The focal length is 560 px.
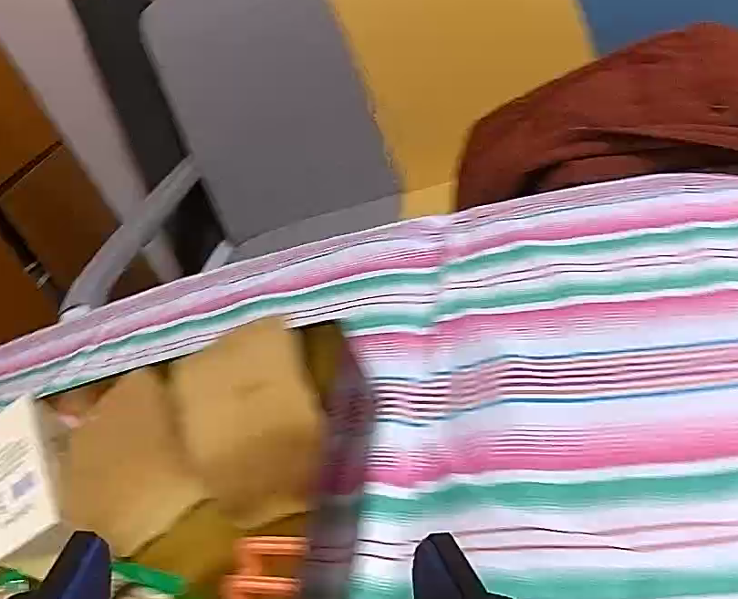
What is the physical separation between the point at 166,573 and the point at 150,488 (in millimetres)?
43

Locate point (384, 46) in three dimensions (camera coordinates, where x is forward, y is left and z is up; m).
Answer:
(0.846, -0.040, 0.410)

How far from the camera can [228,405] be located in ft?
0.718

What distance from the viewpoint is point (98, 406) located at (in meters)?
0.277

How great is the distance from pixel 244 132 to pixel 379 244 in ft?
2.122

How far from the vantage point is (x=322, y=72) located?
89.0 centimetres

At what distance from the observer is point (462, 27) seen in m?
0.802

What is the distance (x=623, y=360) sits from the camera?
10.04 inches

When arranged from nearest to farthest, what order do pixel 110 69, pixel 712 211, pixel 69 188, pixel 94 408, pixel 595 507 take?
1. pixel 595 507
2. pixel 94 408
3. pixel 712 211
4. pixel 110 69
5. pixel 69 188

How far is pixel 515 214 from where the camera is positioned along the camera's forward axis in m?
0.395

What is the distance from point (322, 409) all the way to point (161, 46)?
975 millimetres

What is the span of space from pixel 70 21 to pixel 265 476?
1.374m

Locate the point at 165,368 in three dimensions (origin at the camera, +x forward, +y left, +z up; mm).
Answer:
(295, 112, -37)

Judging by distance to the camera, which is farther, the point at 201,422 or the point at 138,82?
the point at 138,82

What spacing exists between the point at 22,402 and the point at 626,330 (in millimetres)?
335

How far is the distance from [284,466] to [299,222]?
33.38 inches

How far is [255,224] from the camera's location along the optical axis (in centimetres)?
105.2

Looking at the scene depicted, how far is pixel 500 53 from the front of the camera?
0.806 m

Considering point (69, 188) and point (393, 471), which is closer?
point (393, 471)

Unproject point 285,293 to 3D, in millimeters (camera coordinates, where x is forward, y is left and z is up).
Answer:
(421, 62, 5)

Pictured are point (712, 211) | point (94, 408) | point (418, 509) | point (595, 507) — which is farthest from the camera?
point (712, 211)

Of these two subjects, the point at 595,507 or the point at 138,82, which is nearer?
the point at 595,507

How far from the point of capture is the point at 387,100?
88.5 cm
